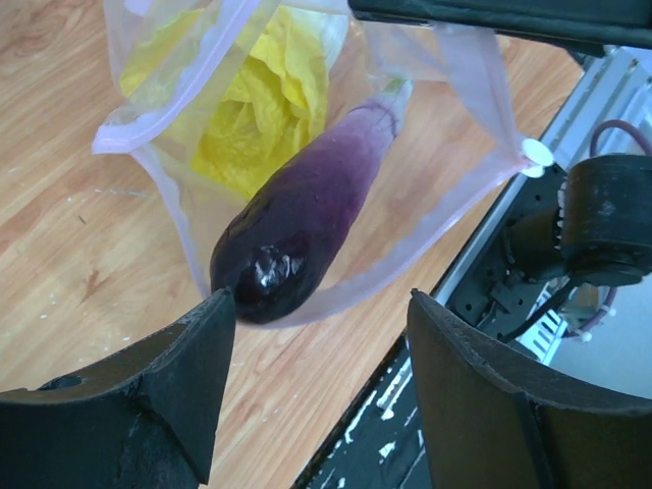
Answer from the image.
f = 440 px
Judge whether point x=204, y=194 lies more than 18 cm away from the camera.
Yes
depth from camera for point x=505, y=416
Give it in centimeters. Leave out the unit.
6.9
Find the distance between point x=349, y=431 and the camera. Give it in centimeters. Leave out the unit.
34.3
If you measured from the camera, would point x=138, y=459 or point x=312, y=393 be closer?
point x=138, y=459
